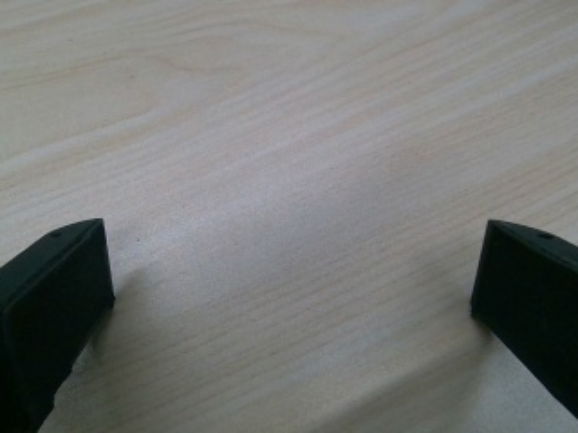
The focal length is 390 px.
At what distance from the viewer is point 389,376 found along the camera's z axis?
0.096 meters

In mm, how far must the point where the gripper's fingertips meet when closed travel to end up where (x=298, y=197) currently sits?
13

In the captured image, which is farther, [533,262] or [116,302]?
[116,302]

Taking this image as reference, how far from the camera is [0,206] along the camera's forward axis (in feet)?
0.355

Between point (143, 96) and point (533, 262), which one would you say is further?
point (143, 96)

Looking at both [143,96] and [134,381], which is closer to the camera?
[134,381]

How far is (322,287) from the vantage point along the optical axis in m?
0.105

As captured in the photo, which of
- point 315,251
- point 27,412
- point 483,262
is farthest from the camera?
point 315,251

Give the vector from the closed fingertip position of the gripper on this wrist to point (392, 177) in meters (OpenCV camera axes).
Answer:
(0.031, -0.019, 0.007)

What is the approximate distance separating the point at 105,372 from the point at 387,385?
6.8 centimetres

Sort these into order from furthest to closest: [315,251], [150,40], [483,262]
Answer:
[150,40] > [315,251] > [483,262]

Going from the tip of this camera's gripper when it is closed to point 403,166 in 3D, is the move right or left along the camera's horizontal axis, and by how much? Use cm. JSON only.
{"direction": "right", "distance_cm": 3.5}

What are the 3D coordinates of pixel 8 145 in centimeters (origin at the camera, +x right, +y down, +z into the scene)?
(-8.9, -2.3, 11.7)

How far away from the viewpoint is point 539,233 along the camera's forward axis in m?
0.078

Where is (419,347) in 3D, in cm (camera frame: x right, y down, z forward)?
(3.2, 3.3, 10.0)

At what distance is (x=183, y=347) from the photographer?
0.096 metres

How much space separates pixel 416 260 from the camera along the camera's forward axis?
0.360 feet

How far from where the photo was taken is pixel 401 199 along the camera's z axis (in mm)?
118

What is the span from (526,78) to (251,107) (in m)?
0.096

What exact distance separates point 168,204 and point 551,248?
91 mm

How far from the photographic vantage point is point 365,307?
10.3 centimetres

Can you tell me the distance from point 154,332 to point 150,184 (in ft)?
0.143

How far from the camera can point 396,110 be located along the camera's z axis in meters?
0.132

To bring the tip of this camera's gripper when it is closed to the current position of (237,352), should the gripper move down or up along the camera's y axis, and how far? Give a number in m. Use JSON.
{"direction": "down", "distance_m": 0.026}

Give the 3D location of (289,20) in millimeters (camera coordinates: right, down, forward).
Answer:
(0, -74, 148)

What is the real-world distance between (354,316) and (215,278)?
1.48 inches

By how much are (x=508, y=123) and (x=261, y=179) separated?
83mm
